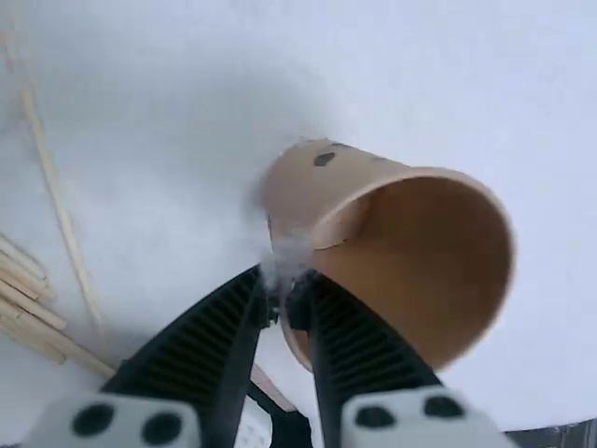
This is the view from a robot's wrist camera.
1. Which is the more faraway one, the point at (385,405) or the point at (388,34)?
the point at (388,34)
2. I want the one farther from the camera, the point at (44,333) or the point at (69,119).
the point at (44,333)
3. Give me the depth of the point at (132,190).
~21.7 centimetres
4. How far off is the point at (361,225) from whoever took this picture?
~22.5 centimetres
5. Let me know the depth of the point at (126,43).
~19.2 centimetres
